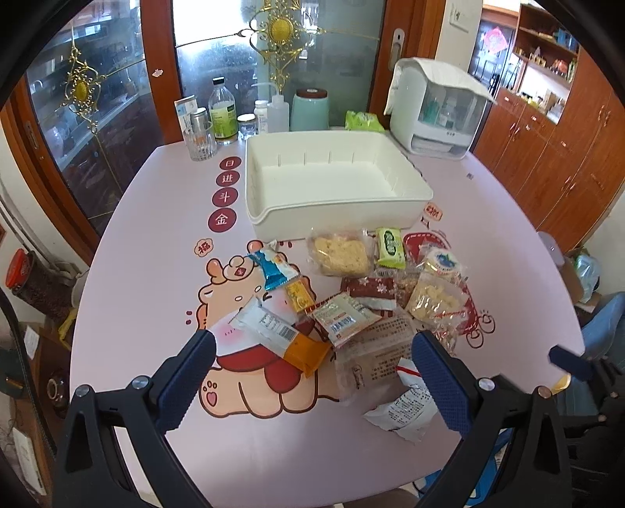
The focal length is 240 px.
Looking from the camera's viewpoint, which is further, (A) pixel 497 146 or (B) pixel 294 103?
(A) pixel 497 146

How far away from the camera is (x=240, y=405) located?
247 mm

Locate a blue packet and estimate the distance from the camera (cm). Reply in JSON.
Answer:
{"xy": [273, 268], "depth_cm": 33.4}

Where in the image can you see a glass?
[203,144]

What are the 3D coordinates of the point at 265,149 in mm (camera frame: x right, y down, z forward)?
(-98, -248, 466)

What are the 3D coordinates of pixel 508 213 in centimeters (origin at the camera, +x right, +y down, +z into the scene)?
(55.9, -14.5, 50.1)

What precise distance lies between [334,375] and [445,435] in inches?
7.29

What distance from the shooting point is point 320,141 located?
0.477 metres

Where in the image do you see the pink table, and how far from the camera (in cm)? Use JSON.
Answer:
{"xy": [156, 242], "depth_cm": 37.7}

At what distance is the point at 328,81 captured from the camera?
22.36 inches

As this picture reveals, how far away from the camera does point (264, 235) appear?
1.189 feet

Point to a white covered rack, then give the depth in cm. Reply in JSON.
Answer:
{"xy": [437, 105], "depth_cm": 47.3}

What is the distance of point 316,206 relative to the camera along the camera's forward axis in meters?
0.328

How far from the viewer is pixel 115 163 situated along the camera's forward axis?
47.40 inches

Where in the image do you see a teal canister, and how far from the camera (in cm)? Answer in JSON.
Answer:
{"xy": [310, 109], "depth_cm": 53.4}

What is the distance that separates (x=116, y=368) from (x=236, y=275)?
0.818 feet

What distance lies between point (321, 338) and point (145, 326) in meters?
0.262

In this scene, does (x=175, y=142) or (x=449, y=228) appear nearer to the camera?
(x=449, y=228)

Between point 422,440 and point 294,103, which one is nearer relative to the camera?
point 422,440

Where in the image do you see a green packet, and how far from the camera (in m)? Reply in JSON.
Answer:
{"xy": [389, 247], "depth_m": 0.352}

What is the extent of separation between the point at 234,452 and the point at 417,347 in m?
0.257

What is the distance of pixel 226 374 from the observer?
26.8cm

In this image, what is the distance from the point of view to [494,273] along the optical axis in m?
0.381
